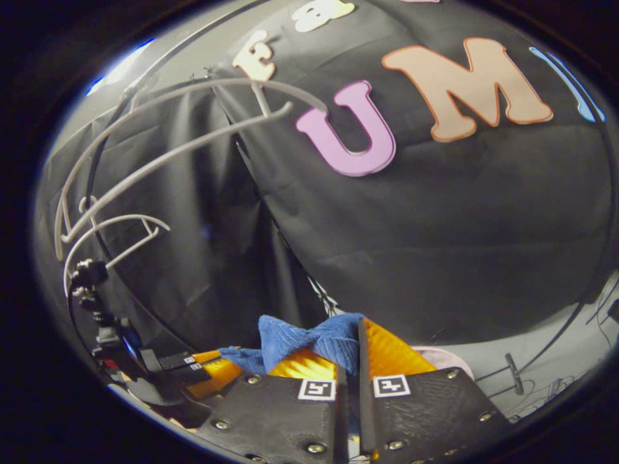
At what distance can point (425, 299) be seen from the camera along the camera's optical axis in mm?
608

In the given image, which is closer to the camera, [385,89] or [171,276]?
[385,89]

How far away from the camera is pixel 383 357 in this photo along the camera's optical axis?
0.081 meters

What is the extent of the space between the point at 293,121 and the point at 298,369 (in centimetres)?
70.0

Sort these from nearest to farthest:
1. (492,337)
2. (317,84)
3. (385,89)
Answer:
(385,89) → (317,84) → (492,337)

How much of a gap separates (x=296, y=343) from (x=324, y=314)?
79.8cm

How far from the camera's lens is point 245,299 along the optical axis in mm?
696

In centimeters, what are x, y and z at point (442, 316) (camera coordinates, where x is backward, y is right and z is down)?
(-60.5, 49.0, 36.8)

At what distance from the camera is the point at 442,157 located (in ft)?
1.227

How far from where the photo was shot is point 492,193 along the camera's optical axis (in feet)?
1.074

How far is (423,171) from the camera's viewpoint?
424 mm

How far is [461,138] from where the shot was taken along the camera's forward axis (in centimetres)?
31.5

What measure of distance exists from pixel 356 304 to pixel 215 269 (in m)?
0.576

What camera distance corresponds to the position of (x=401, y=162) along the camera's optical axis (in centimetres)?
44.7

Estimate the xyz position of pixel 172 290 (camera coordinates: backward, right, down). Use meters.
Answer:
(-0.572, -0.486, 0.219)

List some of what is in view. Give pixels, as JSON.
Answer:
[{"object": "white plastic hangers", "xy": [144, 161]}]

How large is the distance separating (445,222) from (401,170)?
19.2 cm

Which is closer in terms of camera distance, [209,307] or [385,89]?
[385,89]
